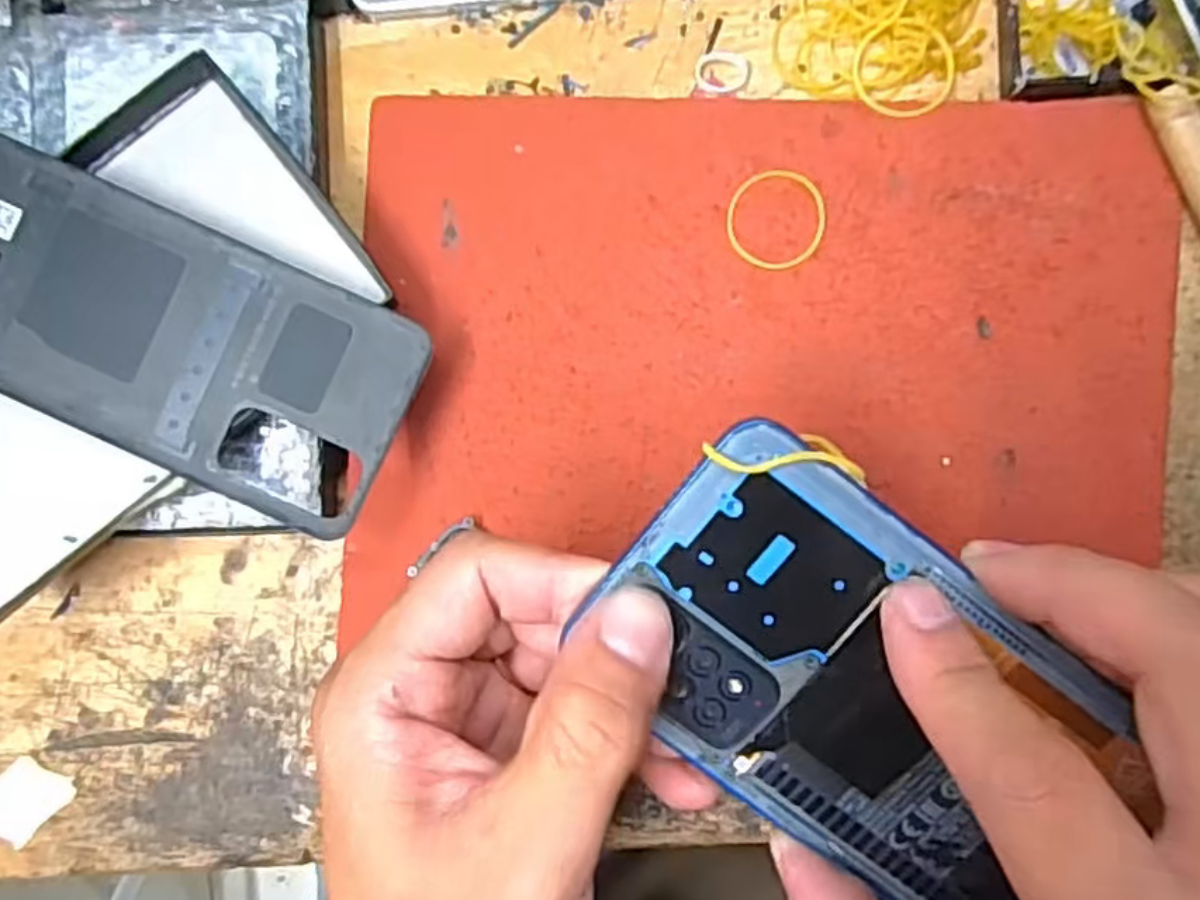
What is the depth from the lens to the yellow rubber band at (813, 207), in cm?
28.8
